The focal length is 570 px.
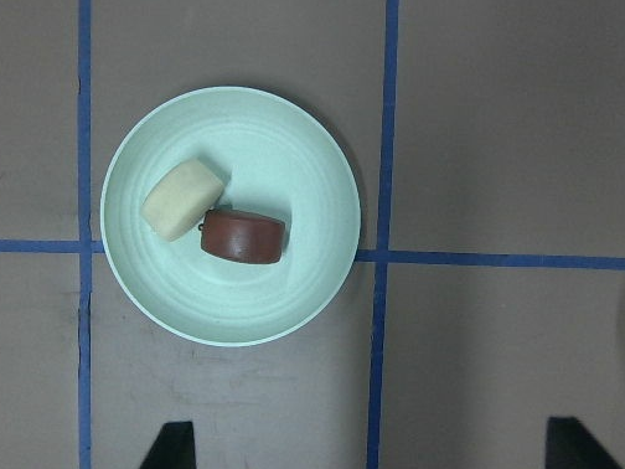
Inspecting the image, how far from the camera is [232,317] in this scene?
18.46 inches

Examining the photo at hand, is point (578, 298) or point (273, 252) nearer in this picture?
point (273, 252)

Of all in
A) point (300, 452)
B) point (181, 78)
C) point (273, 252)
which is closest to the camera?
point (273, 252)

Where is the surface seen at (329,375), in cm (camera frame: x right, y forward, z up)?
(1.4, 48.1, -11.8)

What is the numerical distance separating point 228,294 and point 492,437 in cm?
25.2

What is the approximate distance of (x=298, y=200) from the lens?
46.3 cm

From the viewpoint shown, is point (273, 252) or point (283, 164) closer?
point (273, 252)

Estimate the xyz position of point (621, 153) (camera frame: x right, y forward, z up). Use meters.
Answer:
(0.250, 0.457, 0.066)

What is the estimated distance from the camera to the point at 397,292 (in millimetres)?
473

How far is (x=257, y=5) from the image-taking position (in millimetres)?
450

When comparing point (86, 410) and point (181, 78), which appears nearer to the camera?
point (181, 78)

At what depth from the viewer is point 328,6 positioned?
44.9 centimetres

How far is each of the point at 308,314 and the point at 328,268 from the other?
0.039 metres

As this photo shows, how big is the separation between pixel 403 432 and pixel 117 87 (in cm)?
36.9

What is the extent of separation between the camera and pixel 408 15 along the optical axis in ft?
1.472

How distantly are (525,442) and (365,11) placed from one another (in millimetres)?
379

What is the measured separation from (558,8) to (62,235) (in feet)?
1.439

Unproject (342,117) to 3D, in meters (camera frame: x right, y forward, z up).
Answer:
(0.024, 0.458, 0.094)

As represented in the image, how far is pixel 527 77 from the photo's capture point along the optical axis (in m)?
0.452

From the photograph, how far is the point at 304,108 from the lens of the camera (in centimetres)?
45.8

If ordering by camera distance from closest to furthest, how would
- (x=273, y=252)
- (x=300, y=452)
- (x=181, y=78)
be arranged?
1. (x=273, y=252)
2. (x=181, y=78)
3. (x=300, y=452)

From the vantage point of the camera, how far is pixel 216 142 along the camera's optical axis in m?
0.459

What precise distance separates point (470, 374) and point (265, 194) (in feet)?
0.743
